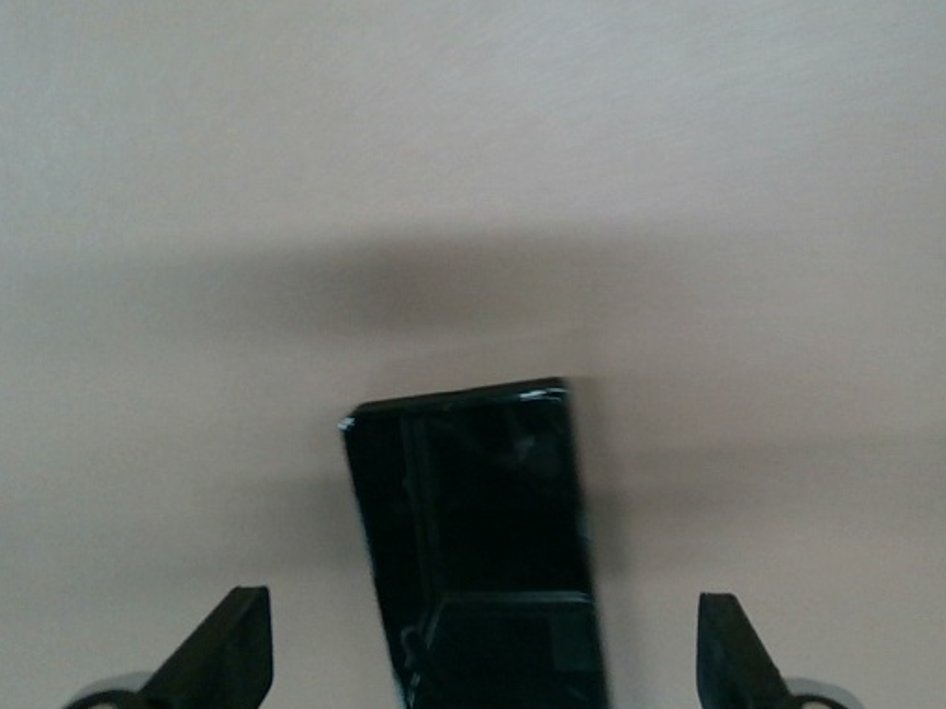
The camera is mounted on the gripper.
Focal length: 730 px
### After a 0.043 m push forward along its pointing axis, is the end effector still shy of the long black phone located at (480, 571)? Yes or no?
yes

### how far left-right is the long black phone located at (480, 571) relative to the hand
About 0.006 m to the left, I think.

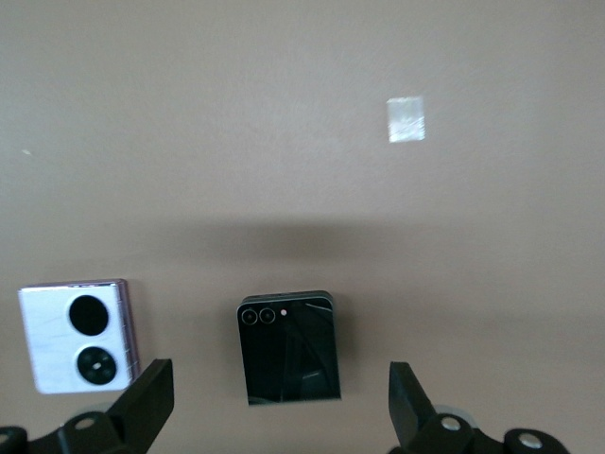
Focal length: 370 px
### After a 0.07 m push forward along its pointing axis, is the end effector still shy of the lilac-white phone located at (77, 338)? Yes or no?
yes

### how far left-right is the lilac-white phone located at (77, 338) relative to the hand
About 0.162 m to the left, I think.

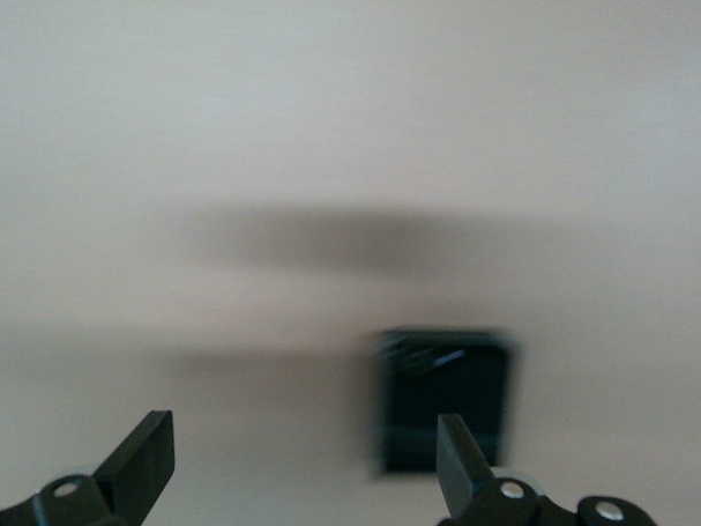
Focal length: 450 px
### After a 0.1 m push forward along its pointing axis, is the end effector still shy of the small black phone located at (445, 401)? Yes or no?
no

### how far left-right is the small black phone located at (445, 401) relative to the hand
About 0.067 m to the right, I think.

